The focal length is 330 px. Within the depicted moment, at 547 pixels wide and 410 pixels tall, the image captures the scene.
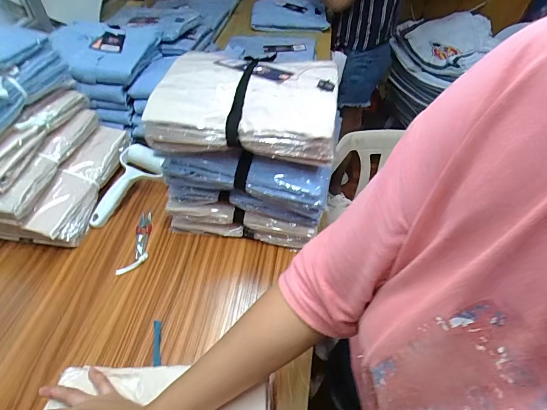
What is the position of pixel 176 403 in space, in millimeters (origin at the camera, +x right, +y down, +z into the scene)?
(-96, 194, 327)

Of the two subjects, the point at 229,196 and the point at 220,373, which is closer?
the point at 220,373

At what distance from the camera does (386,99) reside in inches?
70.77

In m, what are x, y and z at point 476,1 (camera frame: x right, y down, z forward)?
(1.045, -1.045, 1.717)

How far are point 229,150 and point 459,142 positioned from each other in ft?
1.054

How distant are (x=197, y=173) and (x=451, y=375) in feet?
1.319

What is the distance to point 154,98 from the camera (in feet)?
1.457

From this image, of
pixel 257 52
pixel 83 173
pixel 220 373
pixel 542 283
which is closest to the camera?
pixel 542 283

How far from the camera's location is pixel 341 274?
0.966 feet

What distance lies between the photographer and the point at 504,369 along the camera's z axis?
0.183 metres

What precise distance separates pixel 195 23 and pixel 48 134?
21.89 inches

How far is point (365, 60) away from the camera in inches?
48.86

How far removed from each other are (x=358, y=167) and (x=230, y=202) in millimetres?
588

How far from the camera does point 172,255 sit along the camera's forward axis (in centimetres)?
57.2

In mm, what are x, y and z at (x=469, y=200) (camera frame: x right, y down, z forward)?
(112, -3, 191)

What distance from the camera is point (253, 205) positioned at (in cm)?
54.2

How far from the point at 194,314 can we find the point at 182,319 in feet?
0.063

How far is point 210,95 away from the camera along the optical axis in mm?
455

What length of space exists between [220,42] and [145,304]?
3.087 ft

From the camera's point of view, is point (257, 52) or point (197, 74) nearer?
point (197, 74)

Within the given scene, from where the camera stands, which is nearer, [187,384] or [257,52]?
[187,384]

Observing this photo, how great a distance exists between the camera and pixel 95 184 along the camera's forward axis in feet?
2.016

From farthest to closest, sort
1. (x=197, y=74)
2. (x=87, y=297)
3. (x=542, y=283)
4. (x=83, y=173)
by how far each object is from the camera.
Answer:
(x=83, y=173) → (x=87, y=297) → (x=197, y=74) → (x=542, y=283)
